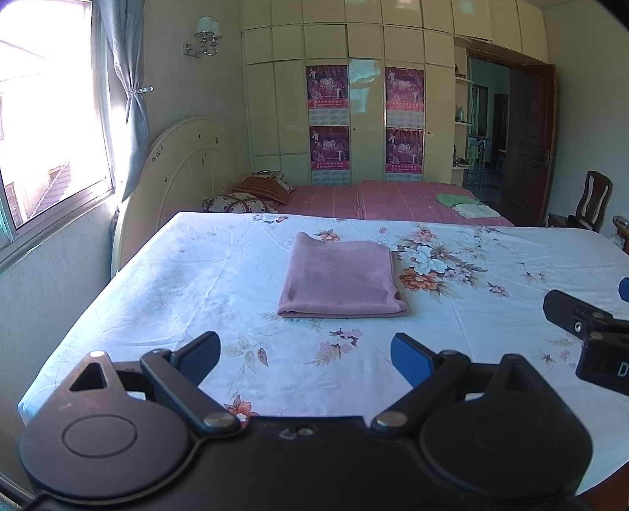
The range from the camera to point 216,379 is 0.42 m.
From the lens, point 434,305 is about 0.55 m away.
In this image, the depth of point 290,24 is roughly 2.01 m.
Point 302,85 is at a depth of 2.35 m.
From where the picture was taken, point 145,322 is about 0.50 m away.
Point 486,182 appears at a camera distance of 4.34 m.
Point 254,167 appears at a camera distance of 2.79 m.
